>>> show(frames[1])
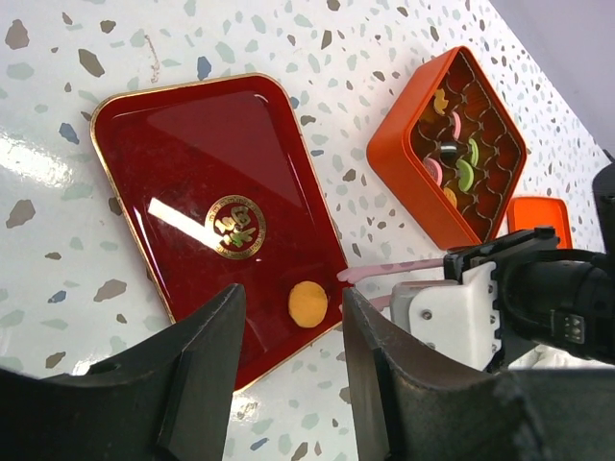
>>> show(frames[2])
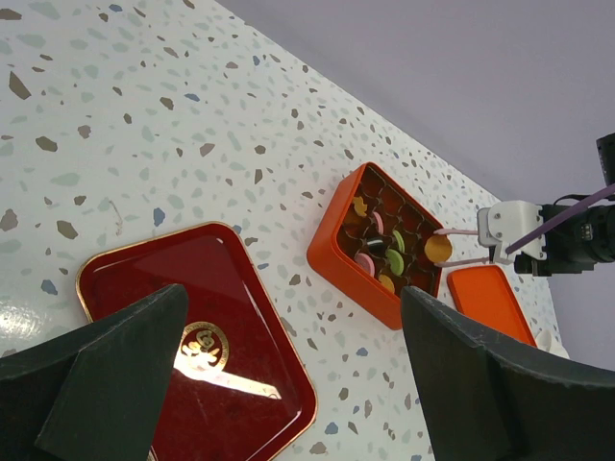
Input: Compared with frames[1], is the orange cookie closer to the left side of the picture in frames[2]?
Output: no
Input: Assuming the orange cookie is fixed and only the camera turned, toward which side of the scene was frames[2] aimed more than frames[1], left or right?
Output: left
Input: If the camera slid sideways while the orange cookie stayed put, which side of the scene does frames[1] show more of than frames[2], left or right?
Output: right
